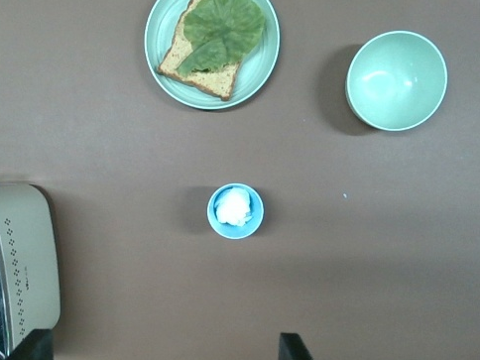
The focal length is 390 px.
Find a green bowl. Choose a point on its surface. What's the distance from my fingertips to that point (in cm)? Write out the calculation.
Where the fingertips would meet: at (166, 353), depth ≈ 16.4 cm
Green bowl: at (398, 72), depth ≈ 55.9 cm
Forward = object depth - fingertip depth = 55.9 - 16.4 = 39.5 cm
Right of the fingertips ≈ 31.4 cm
Down from the fingertips ≈ -26.1 cm
Distance = sqrt(forward^2 + right^2 + down^2) = sqrt(39.5^2 + 31.4^2 + (-26.1)^2) = 56.8 cm
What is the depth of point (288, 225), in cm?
60.9
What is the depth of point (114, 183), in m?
0.62
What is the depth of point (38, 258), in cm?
55.9
